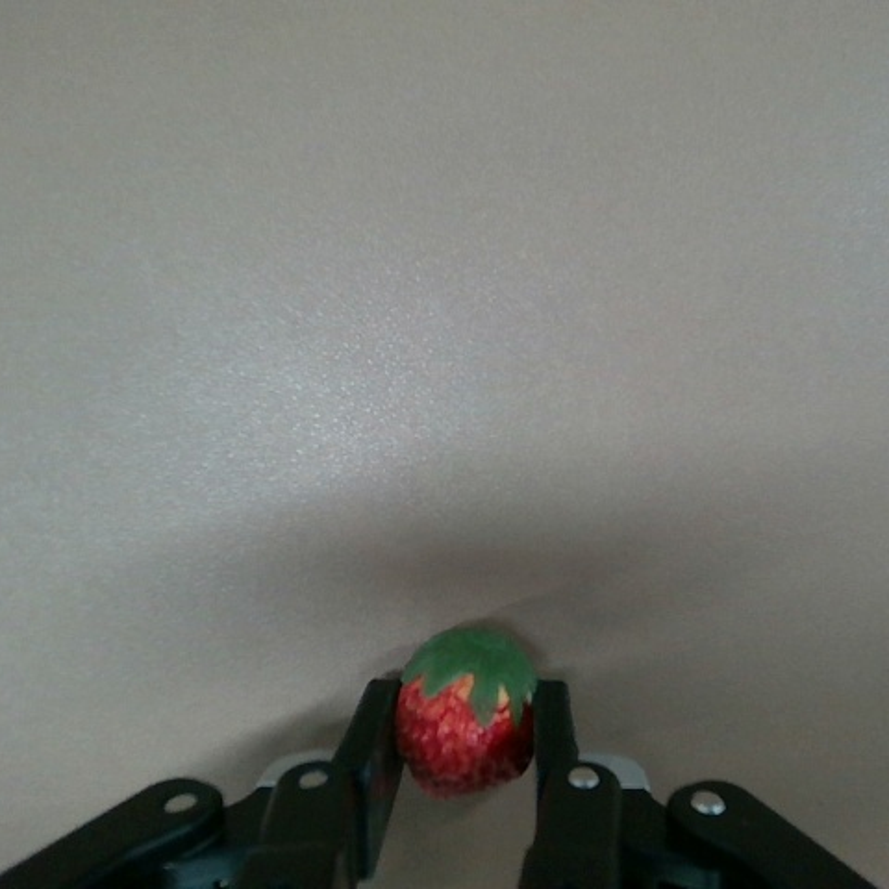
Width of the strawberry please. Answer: 0.026m
